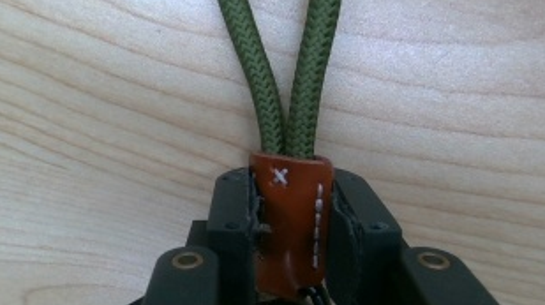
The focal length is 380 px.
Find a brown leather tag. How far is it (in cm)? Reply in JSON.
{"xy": [291, 180], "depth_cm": 8.2}
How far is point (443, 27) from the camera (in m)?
0.100
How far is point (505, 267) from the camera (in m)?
0.112
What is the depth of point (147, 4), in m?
0.101
